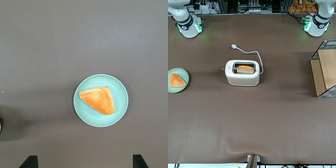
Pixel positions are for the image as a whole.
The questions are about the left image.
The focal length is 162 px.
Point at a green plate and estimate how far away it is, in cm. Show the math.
Position in the image: (87, 113)
Edges: (73, 100), (128, 100)
Apparent size = 128 - 73 = 55 px
Real size ~ 20.1 cm
Depth = focal length * real size / apparent size = 162 * 20.1 / 55 = 59.2 cm
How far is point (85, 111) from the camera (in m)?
0.610
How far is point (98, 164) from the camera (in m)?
0.678
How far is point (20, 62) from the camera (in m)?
0.574
